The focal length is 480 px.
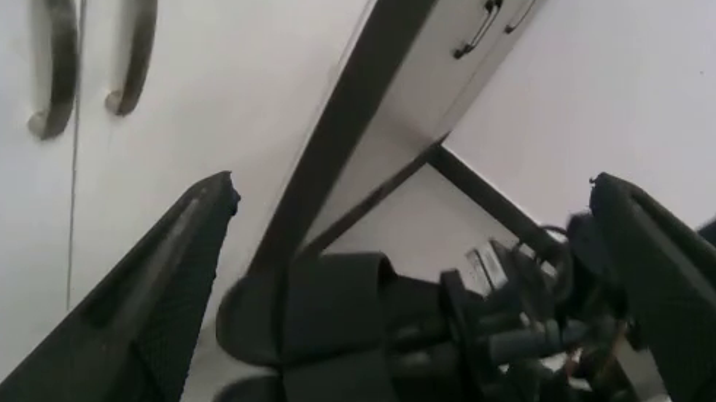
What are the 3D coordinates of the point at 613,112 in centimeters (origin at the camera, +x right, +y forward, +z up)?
(65.0, 118.4, 22.6)

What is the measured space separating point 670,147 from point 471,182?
0.536 m

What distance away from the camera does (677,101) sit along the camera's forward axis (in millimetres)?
1107

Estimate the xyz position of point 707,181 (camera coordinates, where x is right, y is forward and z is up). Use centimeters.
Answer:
(88.3, 115.5, 5.0)

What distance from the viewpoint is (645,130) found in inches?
46.06

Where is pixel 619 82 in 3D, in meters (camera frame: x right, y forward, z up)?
(0.645, 1.148, 0.295)

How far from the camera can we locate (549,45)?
3.872 feet

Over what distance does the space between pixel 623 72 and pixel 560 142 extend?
0.768ft

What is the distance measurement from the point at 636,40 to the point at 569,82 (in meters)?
0.175

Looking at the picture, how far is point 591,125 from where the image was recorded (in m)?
1.224

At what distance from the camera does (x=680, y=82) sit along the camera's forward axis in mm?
1086

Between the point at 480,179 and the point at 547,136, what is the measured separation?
0.802ft

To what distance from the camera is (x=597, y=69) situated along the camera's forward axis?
1155 millimetres

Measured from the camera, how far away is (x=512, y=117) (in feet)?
4.296

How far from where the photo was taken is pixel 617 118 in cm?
118.7

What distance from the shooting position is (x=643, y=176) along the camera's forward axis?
1.209 metres
